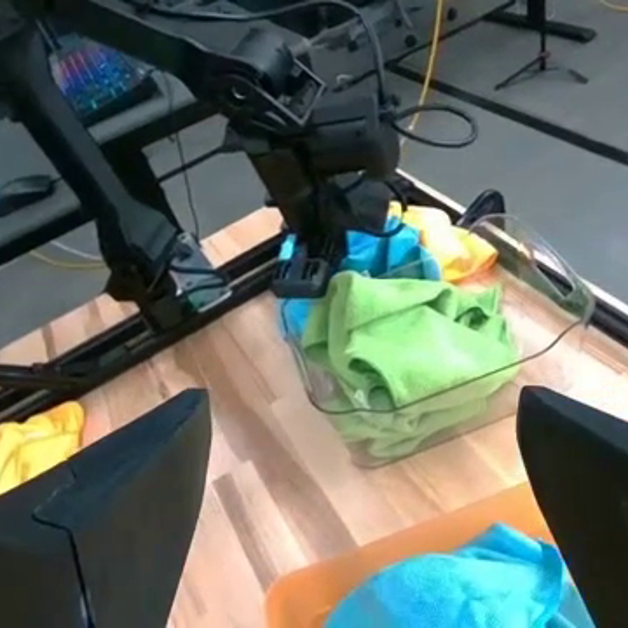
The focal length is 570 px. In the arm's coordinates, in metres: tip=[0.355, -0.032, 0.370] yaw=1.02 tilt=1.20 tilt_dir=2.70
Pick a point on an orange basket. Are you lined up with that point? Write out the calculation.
Orange basket: at (309, 592)
Going straight down, the gripper lands: below the image
Error right in the image ≈ -0.120 m
Error up in the image ≈ 0.114 m
Image right, in the arm's axes = (cos(yaw), sin(yaw)) = (cos(1.02), sin(1.02)) = (0.523, 0.852)
Image up, in the arm's axes = (-sin(yaw), cos(yaw)) = (-0.852, 0.523)
Move = error right × image right + error up × image up = -0.120 × (0.523, 0.852) + 0.114 × (-0.852, 0.523) = (-0.160, -0.043) m
New position = tip + move = (0.355, -0.032) + (-0.160, -0.043) = (0.195, -0.075) m
Length of the move = √((-0.160)² + (-0.043)²) = 0.166 m
Lined up (within 0.02 m)? 0.166 ≥ 0.02, so no
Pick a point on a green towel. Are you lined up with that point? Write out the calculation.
Green towel: at (405, 337)
Going straight down, the gripper lands: below the image
Error right in the image ≈ -0.008 m
Error up in the image ≈ 0.272 m
Image right, in the arm's axes = (cos(yaw), sin(yaw)) = (cos(1.02), sin(1.02)) = (0.523, 0.852)
Image up, in the arm's axes = (-sin(yaw), cos(yaw)) = (-0.852, 0.523)
Move = error right × image right + error up × image up = -0.008 × (0.523, 0.852) + 0.272 × (-0.852, 0.523) = (-0.236, 0.135) m
New position = tip + move = (0.355, -0.032) + (-0.236, 0.135) = (0.119, 0.103) m
Length of the move = √((-0.236)² + 0.135²) = 0.272 m
Lined up (within 0.02 m)? 0.272 ≥ 0.02, so no
